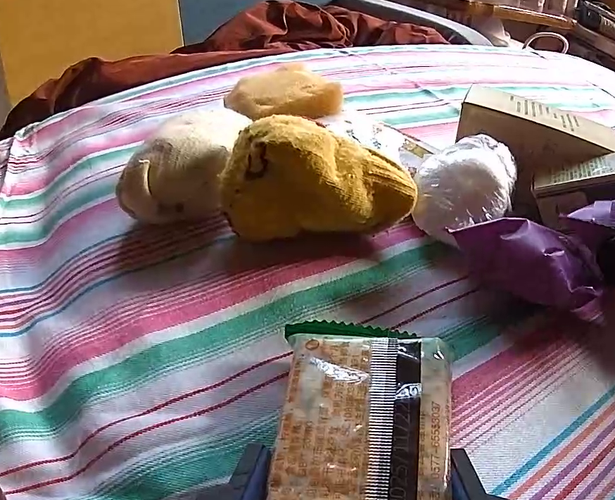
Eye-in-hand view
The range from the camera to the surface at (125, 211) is 197 mm.
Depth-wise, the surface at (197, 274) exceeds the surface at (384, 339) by 58 mm.
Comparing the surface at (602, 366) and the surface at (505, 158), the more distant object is the surface at (505, 158).
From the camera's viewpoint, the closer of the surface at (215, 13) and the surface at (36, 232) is the surface at (36, 232).
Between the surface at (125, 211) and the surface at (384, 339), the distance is 142 mm.
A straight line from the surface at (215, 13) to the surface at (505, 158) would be 845 mm long.
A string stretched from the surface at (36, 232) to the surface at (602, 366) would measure 301 mm.
